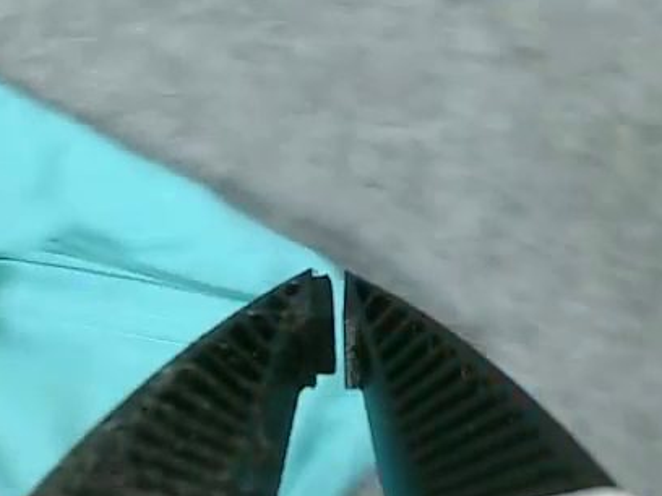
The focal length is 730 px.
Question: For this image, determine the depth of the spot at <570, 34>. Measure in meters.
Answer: Around 0.256 metres.

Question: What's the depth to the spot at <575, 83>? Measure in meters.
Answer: Around 0.257 metres.

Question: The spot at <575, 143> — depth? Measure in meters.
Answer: Around 0.259 metres.

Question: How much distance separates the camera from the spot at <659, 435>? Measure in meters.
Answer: Around 0.266 metres.

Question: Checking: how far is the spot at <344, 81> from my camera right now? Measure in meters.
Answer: Around 0.254 metres.

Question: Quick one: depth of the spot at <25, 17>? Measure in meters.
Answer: Around 0.250 metres.

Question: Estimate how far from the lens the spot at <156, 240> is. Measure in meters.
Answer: Around 0.255 metres.

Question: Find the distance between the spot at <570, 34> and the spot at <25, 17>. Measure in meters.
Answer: Around 0.188 metres.

